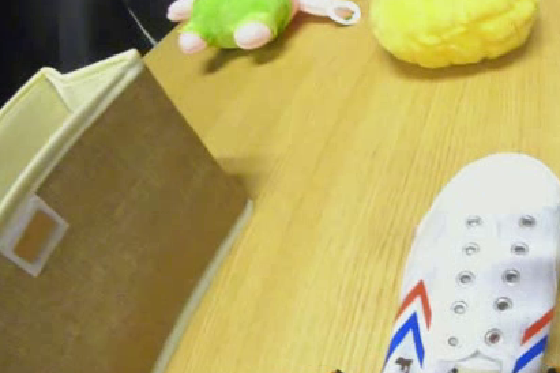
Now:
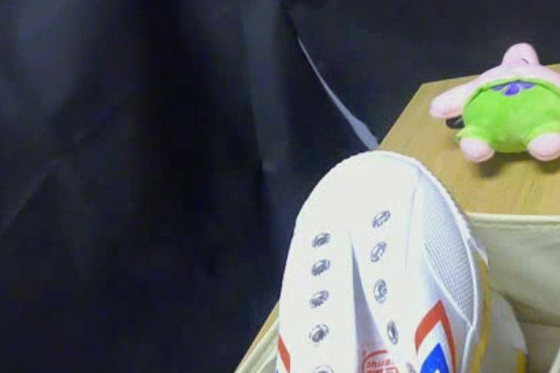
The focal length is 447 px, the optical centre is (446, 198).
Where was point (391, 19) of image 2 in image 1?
out of view
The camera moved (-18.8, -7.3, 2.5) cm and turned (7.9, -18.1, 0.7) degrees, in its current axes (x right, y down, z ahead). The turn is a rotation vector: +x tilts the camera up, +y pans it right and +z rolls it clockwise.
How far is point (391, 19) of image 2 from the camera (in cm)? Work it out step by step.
Match in image 1: out of view, so can't triangulate
Estimated depth ≈ 87.9 cm
